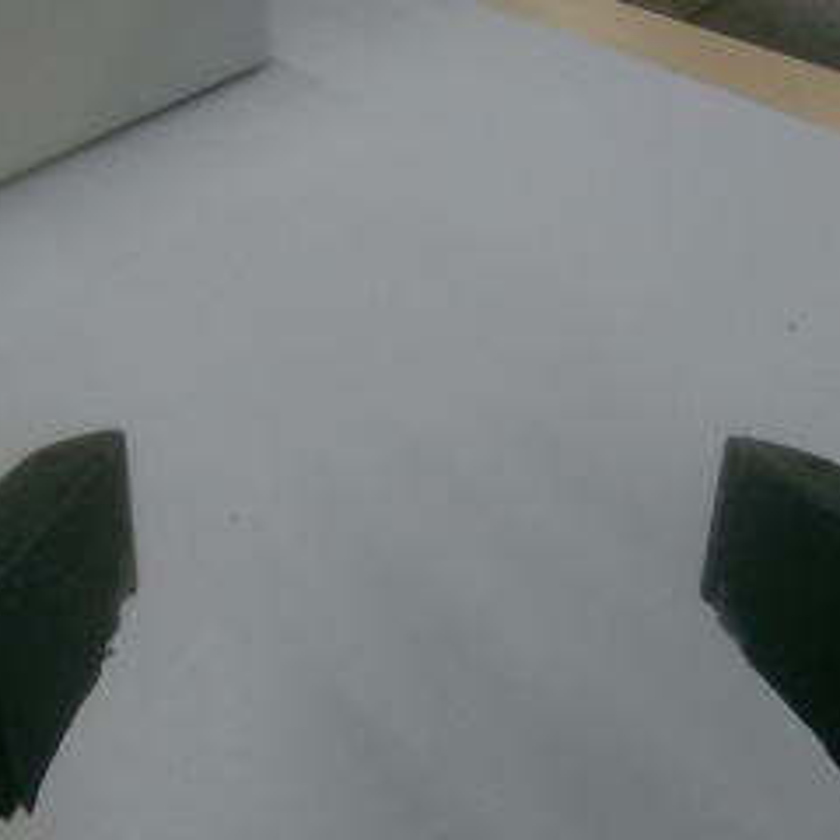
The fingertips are nine centimetres off the table.
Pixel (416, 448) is zero centimetres above the table.
